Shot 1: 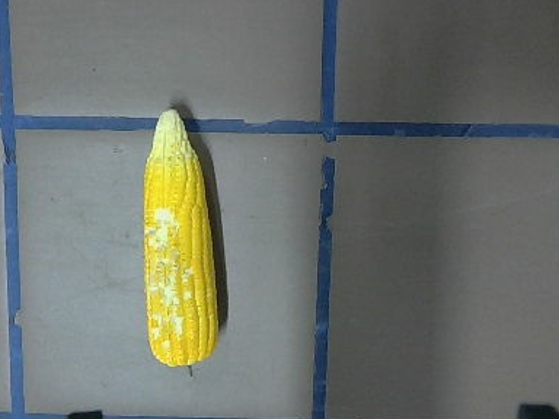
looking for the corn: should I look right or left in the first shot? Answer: left
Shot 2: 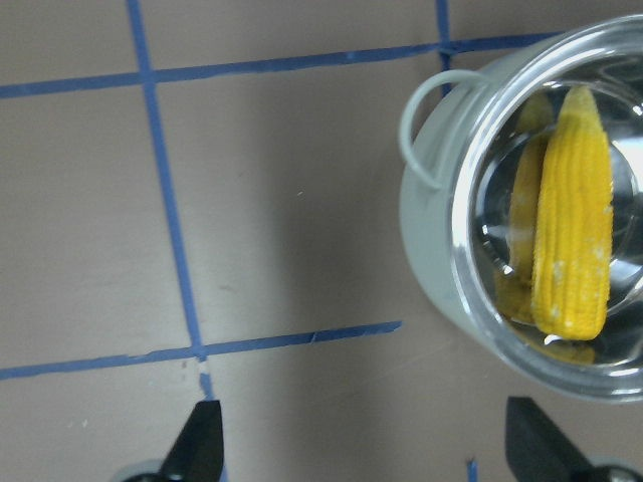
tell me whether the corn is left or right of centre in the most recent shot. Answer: right
